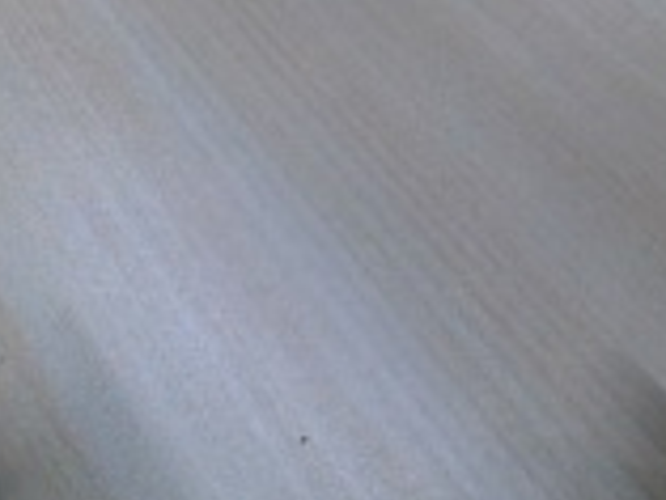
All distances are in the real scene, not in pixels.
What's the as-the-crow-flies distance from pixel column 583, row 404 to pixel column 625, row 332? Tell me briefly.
Around 11 mm, point to point.
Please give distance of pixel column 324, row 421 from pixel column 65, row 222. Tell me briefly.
About 42 mm apart.
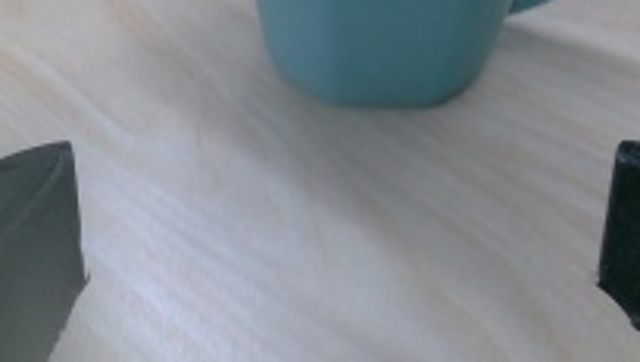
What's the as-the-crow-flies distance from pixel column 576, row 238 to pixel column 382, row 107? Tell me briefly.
Around 62 mm, point to point.
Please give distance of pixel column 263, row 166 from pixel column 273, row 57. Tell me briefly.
About 38 mm apart.
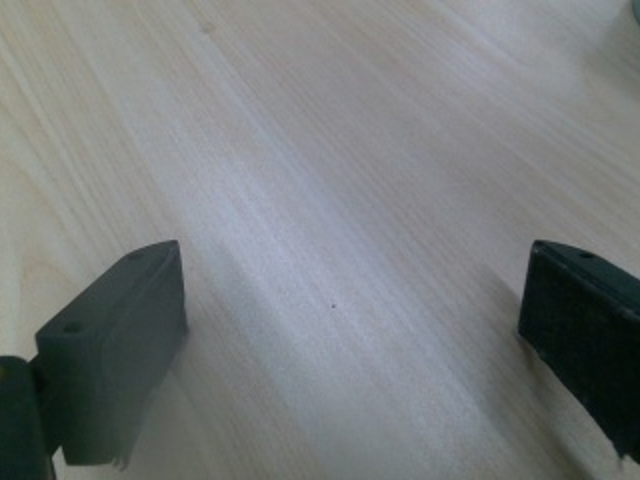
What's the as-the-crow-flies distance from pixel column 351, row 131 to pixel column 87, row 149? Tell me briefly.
Around 79 mm, point to point.
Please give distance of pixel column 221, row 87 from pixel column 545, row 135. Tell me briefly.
About 102 mm apart.
